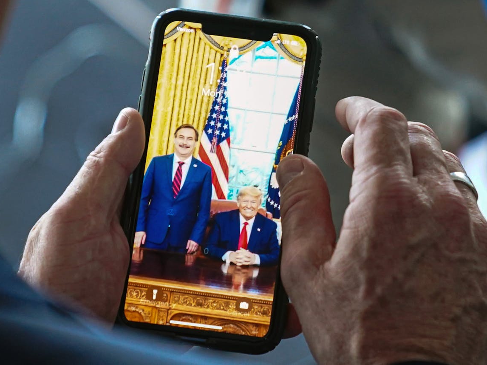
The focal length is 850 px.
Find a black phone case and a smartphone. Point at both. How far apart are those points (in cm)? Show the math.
Black phone case: pixel (298, 146), depth ≈ 38.6 cm
Smartphone: pixel (216, 176), depth ≈ 39.2 cm
Offset in the image plane ≈ 4.0 cm
Depth offset = 39.2 − 38.6 = 0.6 cm
Straight-line distance = √(offset in the image plane² + depth offset²) = √(4.0² + 0.6²) = 4.0 cm
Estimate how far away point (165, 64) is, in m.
0.39
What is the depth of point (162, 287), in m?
0.39
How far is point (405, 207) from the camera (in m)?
0.33
